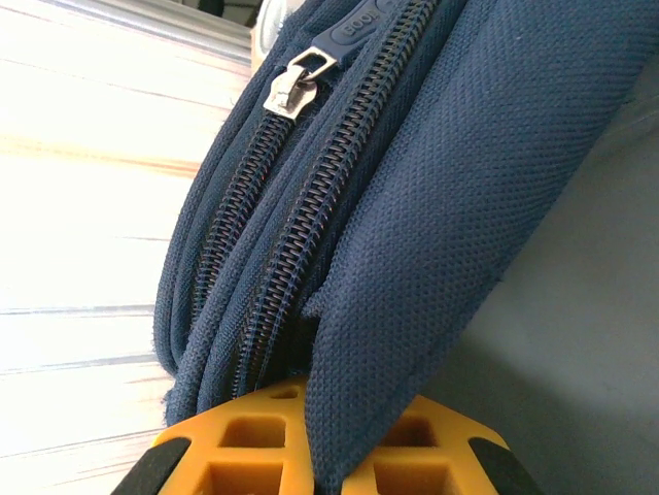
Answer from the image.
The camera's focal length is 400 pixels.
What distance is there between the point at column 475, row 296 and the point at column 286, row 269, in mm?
32mm
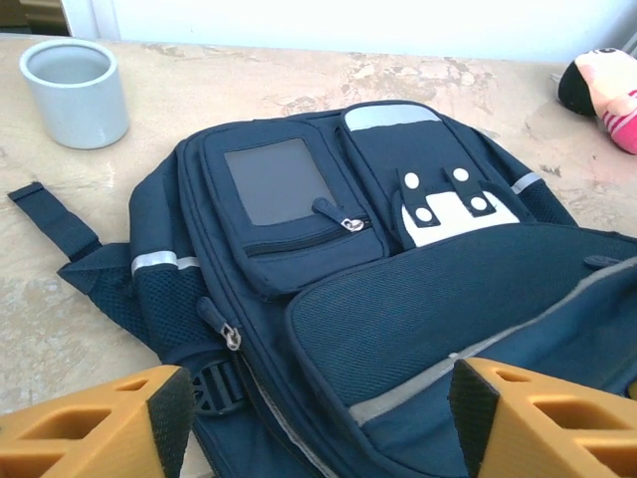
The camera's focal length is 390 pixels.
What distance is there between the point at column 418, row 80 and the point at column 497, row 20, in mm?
216mm
